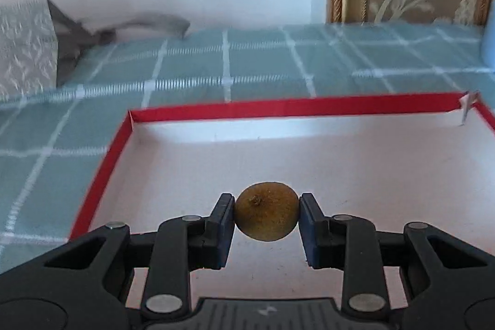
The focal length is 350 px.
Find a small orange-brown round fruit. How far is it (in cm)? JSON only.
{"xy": [265, 210], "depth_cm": 13.2}
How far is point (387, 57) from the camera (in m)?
0.447
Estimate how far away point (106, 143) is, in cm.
29.9
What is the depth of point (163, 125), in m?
0.288
